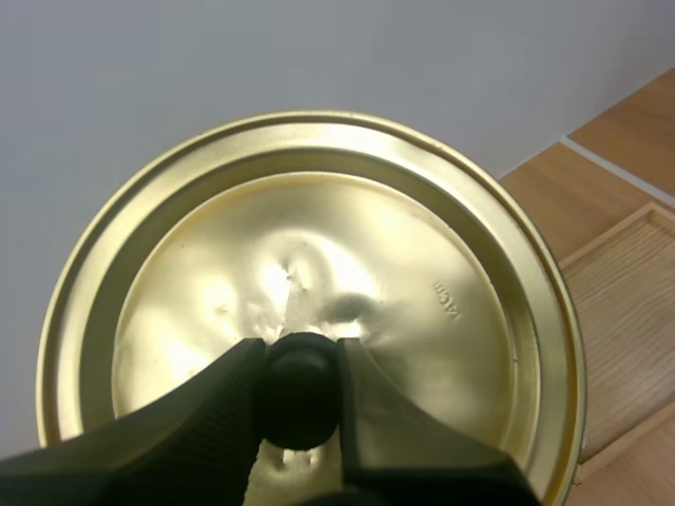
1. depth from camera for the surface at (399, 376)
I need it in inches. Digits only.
5.5
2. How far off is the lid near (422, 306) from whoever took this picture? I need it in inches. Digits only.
5.6
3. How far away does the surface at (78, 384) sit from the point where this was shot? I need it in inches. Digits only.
5.4
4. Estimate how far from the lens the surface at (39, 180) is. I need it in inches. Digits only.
10.8
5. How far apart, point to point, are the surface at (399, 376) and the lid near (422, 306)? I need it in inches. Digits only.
1.0
